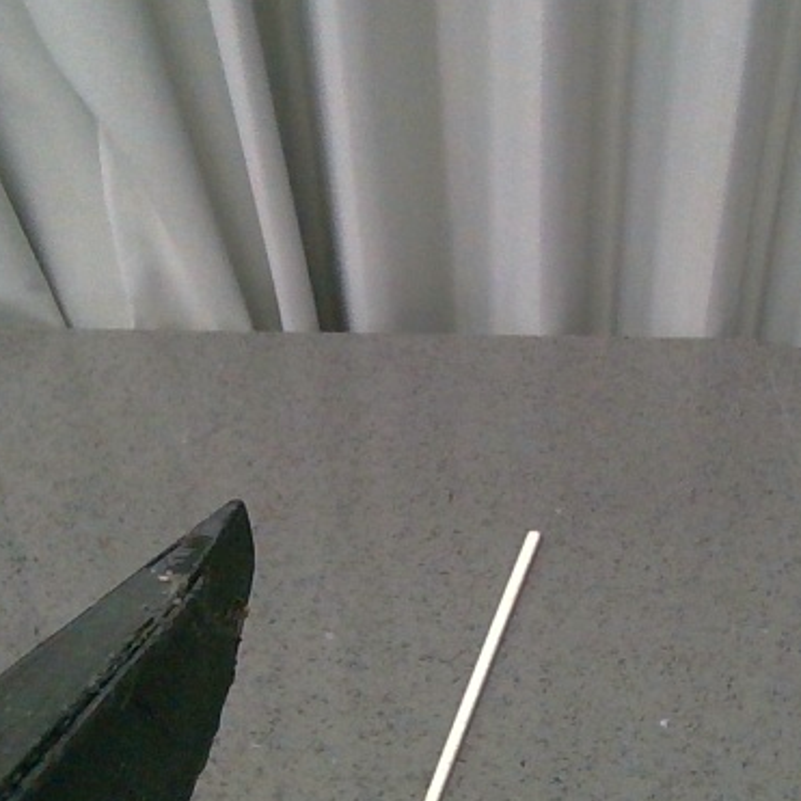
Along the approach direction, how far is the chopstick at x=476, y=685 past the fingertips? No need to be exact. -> 8 inches
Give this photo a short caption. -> Thin stick on a speckled tabletop
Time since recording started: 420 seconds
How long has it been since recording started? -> 420 seconds
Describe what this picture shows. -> A thin pale stick lies on a speckled grey surface in front of a light curtain, with a dark gripper finger at the lower left.
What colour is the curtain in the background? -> Light grey
